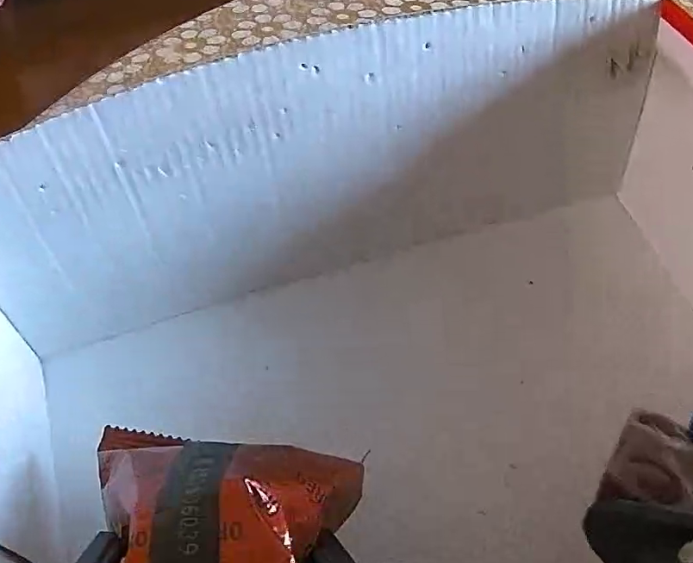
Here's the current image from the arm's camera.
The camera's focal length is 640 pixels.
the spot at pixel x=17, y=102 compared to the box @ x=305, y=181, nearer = The box @ x=305, y=181.
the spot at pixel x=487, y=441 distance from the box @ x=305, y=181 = 11.2 centimetres.
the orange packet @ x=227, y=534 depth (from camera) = 11.4 centimetres.
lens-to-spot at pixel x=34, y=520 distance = 17.9 centimetres.
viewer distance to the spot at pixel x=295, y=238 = 24.7 centimetres.
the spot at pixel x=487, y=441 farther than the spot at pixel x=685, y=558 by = 11.1 centimetres.
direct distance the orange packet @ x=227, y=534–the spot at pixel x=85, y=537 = 11.8 centimetres.
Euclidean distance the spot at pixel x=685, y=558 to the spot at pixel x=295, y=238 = 17.7 centimetres.
